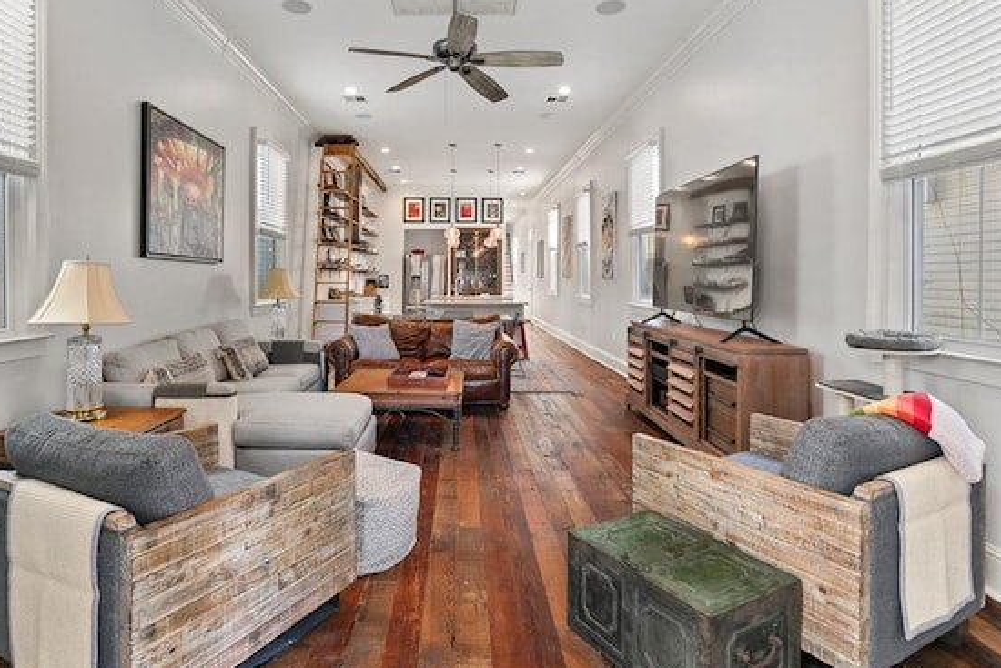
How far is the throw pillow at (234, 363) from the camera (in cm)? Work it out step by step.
Edge pixels: (221, 346), (243, 380)
Physical size ~ 32.6 cm
Size in pixels = sqrt((243 - 221)**2 + (380 - 346)**2) = 40 px
Focal length ~ 510 px
Depth = focal length * physical size / size in pixels = 510 * 32.6 / 40 = 415.6 cm
